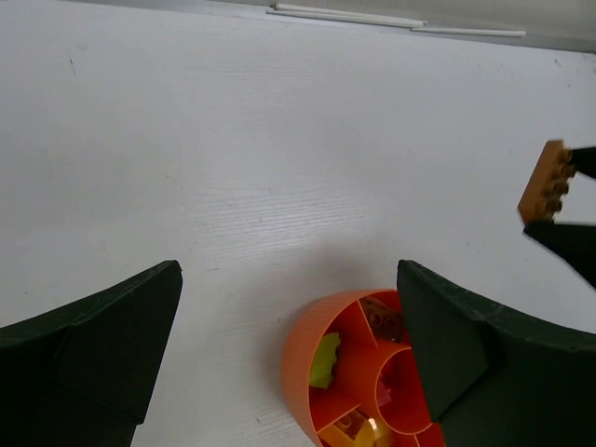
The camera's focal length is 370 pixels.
Distance from camera: which is greater, point (417, 58) or point (386, 326)?
Point (417, 58)

Quick one: point (82, 255) or point (503, 320), which is farther out from the camera?
Point (82, 255)

What's the camera's distance to point (110, 118)?
~33.7 centimetres

Please report the distance between the lens and point (282, 143).
~39.5 centimetres

